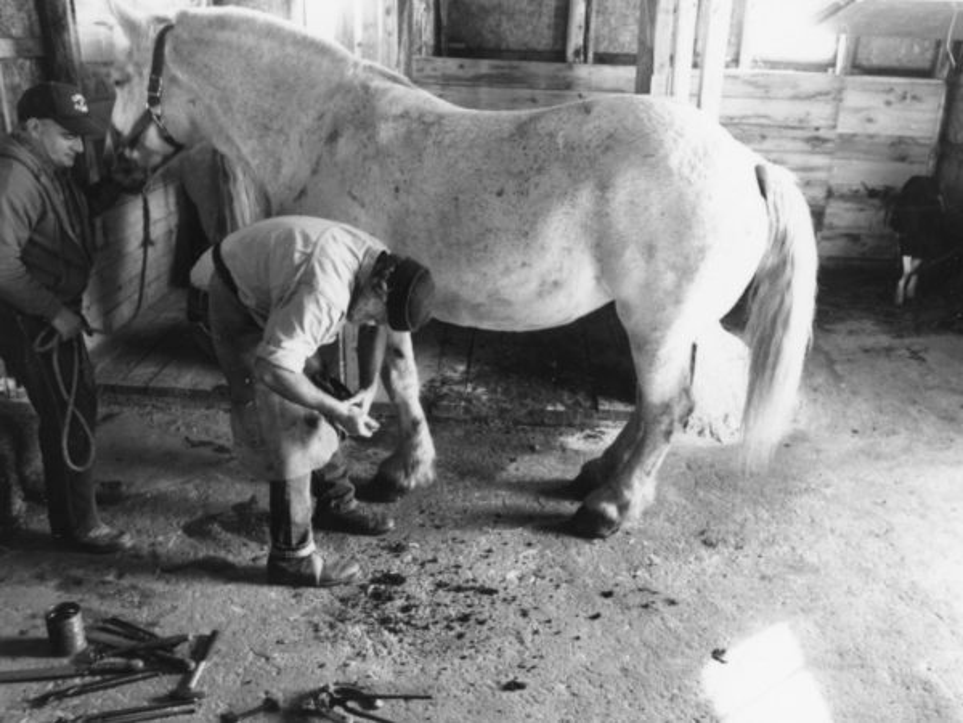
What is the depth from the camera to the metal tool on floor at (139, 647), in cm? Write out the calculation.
Edge pixels: (86, 632), (191, 656)
True span across the view ≈ 38.7 cm
Apparent span = √((191 - 86)² + (656 - 632)²) = 108 px
Focal length ≈ 800 px
Depth = focal length · true span / apparent span = 800 · 38.7 / 108 = 286.7 cm
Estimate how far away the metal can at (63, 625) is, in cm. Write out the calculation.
Edge pixels: (66, 601), (66, 656)
True span across the view ≈ 19.4 cm
Apparent span = 656 - 601 = 55 px
Depth = focal length · true span / apparent span = 800 · 19.4 / 55 = 282.2 cm
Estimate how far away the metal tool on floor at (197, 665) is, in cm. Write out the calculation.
Edge pixels: (216, 628), (182, 699)
True span across the view ≈ 26.9 cm
Apparent span = √((216 - 182)² + (699 - 628)²) = 79 px
Depth = focal length · true span / apparent span = 800 · 26.9 / 79 = 272.4 cm
